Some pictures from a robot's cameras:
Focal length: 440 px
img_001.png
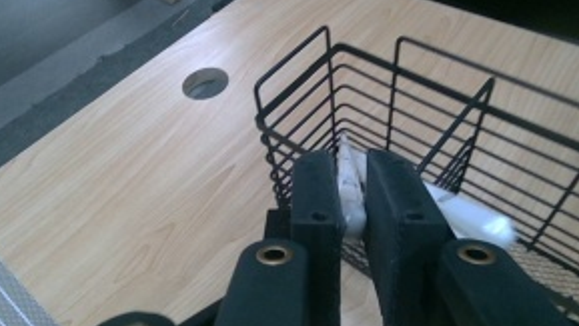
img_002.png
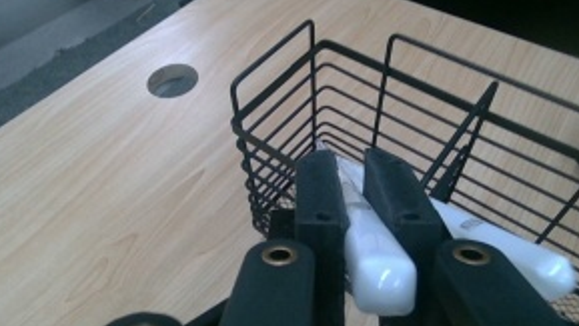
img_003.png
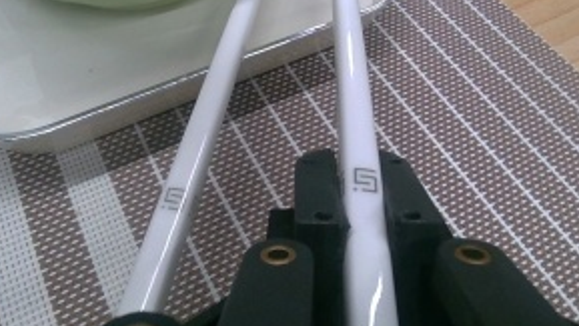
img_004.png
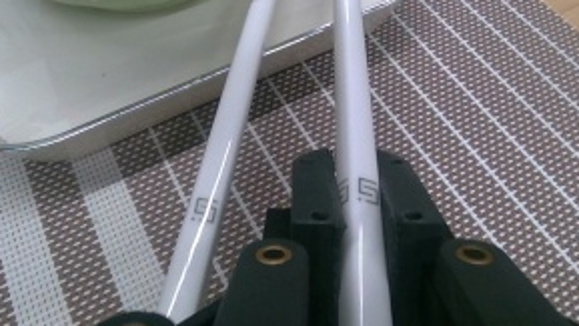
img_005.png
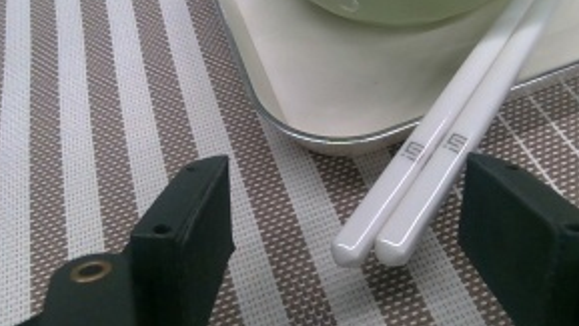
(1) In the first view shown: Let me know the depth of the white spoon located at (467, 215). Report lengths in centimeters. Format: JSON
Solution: {"estimate_cm": 9.1}
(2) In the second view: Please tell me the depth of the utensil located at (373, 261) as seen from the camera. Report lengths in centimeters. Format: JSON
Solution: {"estimate_cm": 7.2}
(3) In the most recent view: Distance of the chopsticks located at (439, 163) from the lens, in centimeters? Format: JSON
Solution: {"estimate_cm": 9.0}
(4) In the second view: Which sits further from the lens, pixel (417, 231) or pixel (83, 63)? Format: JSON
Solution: {"estimate": "pixel (83, 63)"}
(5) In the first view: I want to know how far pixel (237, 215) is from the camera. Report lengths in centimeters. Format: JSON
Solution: {"estimate_cm": 35.6}
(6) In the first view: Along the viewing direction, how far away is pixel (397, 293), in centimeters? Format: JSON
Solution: {"estimate_cm": 7.8}
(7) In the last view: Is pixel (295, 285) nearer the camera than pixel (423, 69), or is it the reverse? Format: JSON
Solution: {"estimate": "pixel (295, 285)"}
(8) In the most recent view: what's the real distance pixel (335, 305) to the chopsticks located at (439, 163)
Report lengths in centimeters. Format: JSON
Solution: {"estimate_cm": 4.8}
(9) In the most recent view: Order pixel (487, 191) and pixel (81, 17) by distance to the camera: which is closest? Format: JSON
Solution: {"estimate": "pixel (487, 191)"}
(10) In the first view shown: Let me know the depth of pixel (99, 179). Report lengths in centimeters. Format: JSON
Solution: {"estimate_cm": 39.6}
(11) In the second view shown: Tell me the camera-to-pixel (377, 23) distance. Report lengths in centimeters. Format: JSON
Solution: {"estimate_cm": 47.1}
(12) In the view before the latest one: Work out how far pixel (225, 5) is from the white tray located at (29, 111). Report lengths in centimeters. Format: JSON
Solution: {"estimate_cm": 6.9}
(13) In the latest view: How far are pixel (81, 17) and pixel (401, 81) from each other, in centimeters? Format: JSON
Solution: {"estimate_cm": 14.3}
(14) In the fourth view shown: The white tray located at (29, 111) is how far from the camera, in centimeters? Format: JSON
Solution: {"estimate_cm": 12.8}
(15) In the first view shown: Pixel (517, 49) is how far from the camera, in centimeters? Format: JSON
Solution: {"estimate_cm": 43.8}
